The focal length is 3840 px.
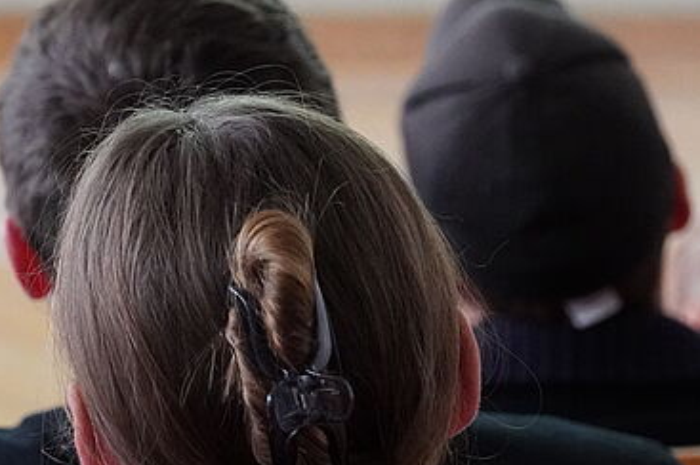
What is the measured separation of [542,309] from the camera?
4167 millimetres

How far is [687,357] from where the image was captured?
4049mm

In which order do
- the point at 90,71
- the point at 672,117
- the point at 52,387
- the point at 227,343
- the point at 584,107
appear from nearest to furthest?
the point at 227,343 → the point at 90,71 → the point at 584,107 → the point at 52,387 → the point at 672,117

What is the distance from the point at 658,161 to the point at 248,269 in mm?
2052

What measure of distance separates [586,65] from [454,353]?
1.97 metres

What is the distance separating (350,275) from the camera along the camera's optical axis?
7.54 feet

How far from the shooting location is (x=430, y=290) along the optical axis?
235 centimetres

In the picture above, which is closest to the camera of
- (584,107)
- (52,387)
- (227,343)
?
(227,343)

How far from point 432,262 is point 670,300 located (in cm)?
310

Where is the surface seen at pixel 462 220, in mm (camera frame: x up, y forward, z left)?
(14, 4218, -124)

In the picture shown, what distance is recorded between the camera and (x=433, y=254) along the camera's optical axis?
2.38 m

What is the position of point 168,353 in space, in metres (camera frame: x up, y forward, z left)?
(-0.07, 2.28, 0.11)

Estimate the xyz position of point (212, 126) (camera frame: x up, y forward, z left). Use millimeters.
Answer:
(67, 2422, 87)

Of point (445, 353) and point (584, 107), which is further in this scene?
point (584, 107)

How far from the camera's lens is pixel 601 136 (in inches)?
165

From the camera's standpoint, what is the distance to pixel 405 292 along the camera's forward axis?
2.32 meters

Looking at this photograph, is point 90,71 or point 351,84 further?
point 351,84

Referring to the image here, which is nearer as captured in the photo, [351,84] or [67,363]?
[67,363]

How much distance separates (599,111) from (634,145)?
0.07 metres

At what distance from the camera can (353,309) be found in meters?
2.29

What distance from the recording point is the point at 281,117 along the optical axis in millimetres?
2439

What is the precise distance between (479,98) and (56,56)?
0.81 m

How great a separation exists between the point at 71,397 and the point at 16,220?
47.5 inches
